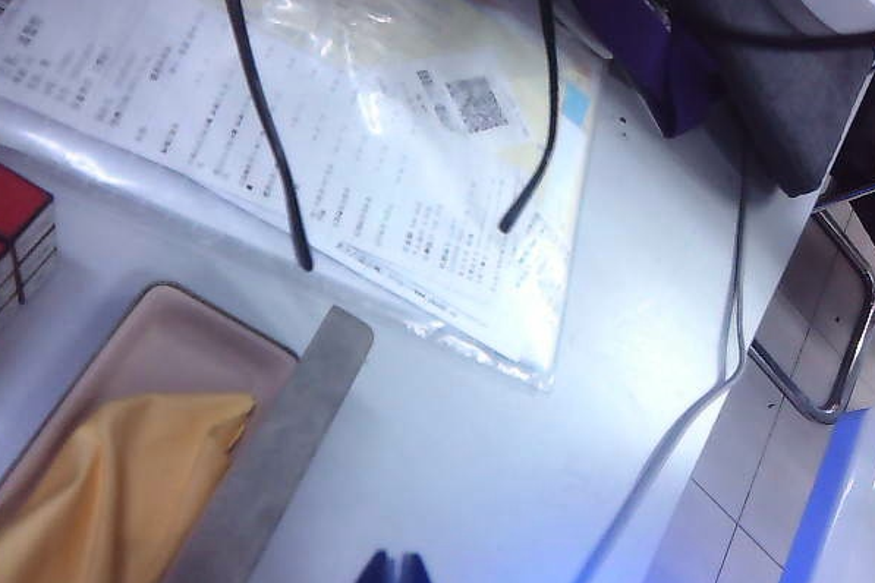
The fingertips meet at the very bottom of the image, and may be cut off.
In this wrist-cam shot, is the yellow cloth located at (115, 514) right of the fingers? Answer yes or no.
No
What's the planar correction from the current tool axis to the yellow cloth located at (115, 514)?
10.7 cm left, 9.3 cm down
